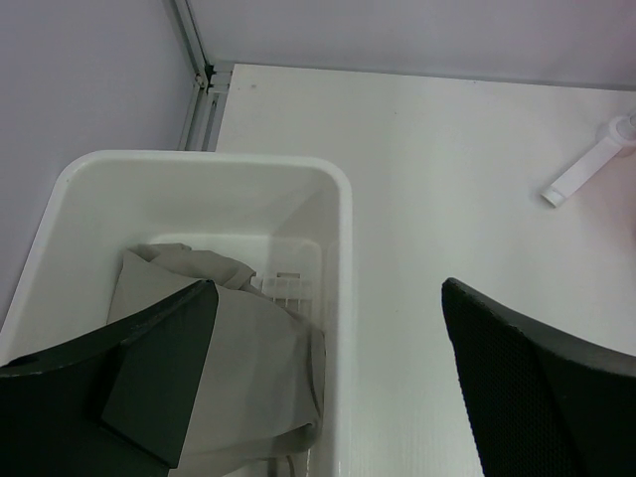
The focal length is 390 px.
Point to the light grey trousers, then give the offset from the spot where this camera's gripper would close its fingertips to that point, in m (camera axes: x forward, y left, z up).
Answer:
[249, 369], offset (0.207, 0.068, -0.101)

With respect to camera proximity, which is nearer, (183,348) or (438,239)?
(183,348)

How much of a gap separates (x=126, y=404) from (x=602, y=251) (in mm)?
605

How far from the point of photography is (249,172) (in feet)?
1.253

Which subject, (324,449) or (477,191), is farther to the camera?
(477,191)

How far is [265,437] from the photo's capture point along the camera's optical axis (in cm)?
33.9

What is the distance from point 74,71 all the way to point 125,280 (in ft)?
0.705

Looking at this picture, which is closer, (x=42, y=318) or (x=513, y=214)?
(x=42, y=318)

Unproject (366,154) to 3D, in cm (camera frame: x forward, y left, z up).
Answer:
(57.9, -6.4, 12.6)

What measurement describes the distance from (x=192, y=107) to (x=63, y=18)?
0.298 meters

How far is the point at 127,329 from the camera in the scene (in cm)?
9.6

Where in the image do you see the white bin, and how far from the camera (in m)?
(338, 199), 0.361 m

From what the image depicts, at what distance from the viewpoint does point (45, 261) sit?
0.332m

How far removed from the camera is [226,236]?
19.62 inches

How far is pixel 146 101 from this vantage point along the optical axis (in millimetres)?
518

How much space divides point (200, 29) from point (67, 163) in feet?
1.157

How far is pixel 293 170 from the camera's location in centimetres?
37.6

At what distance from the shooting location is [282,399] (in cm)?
34.6

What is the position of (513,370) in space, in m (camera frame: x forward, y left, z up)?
(0.091, -0.045, -0.031)
